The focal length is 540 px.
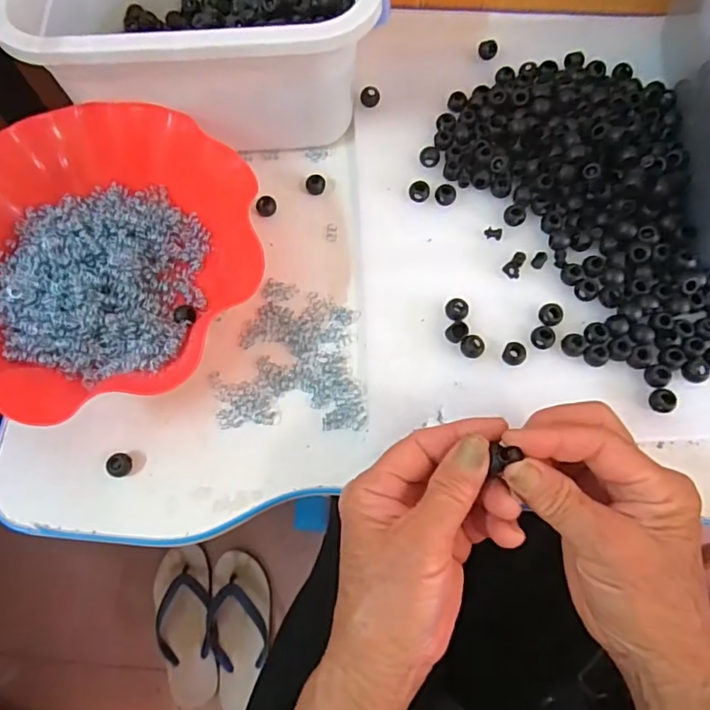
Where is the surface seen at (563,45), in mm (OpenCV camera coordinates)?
(179, -266, 463)

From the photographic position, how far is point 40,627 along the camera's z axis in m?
0.956

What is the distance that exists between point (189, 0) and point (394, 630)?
51.6cm

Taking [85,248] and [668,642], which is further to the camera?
[85,248]

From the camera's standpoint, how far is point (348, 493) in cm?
28.1

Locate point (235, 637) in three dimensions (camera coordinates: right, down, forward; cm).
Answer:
(-19.7, 46.3, 88.3)

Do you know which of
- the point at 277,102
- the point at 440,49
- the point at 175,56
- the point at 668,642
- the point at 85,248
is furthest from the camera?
the point at 440,49

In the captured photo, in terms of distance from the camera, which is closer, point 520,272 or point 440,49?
point 520,272

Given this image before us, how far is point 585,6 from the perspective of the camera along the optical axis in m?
0.490

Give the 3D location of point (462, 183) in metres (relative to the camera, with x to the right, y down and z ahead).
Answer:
(0.083, -0.132, 0.415)

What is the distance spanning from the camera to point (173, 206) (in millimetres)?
406

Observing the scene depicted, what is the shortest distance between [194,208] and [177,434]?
170 millimetres

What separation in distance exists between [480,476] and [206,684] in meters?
0.835

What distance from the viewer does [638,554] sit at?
9.59 inches

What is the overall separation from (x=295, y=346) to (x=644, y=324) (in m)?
0.239

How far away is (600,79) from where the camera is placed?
436mm

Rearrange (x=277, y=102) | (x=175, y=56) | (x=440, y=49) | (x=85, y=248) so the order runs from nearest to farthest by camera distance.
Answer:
(x=175, y=56) → (x=85, y=248) → (x=277, y=102) → (x=440, y=49)

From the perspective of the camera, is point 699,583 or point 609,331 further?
point 609,331

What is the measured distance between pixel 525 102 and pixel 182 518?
39.4cm

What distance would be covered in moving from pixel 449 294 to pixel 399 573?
0.205m

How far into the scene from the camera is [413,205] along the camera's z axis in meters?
0.414

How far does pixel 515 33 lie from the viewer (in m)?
0.484

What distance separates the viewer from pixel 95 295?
14.72 inches
